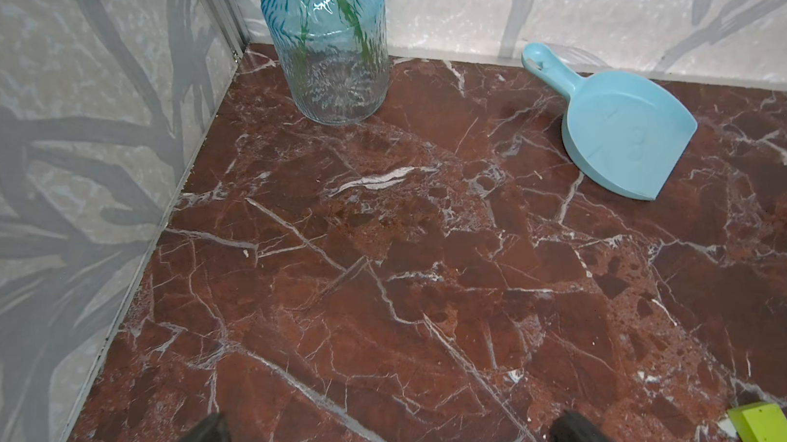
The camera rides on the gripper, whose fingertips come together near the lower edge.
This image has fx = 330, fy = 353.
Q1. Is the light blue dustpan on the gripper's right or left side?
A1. Right

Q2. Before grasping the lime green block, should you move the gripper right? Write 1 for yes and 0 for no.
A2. 1

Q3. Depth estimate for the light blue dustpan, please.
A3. Around 380 mm

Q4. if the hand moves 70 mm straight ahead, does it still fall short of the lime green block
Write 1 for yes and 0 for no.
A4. 1

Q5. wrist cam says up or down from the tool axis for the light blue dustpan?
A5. Up

